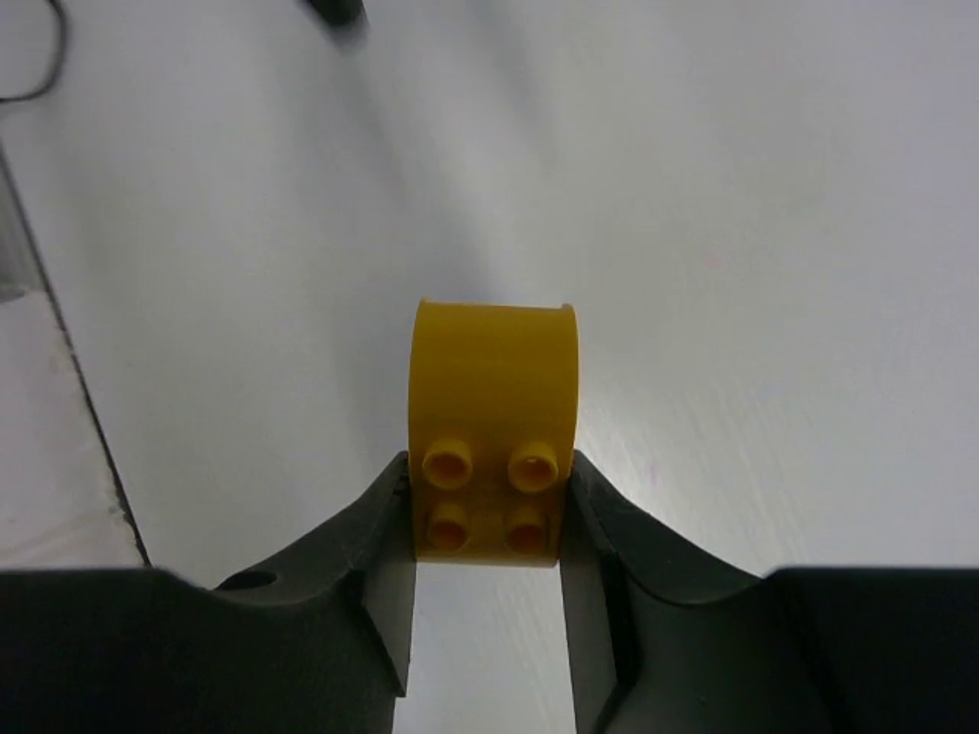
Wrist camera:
Give your best guess for how wide the yellow lego seen at x=494, y=367 is.
A: 1.8 centimetres
B: 3.2 centimetres
Answer: B: 3.2 centimetres
Could you estimate how far the yellow lego seen at x=494, y=367 is from the camera?
A: 11.6 centimetres
B: 7.2 centimetres
Answer: A: 11.6 centimetres
Looking at this picture, how long is the yellow lego seen at x=494, y=367?
A: 2.7 centimetres
B: 1.3 centimetres
C: 5.5 centimetres
Answer: C: 5.5 centimetres
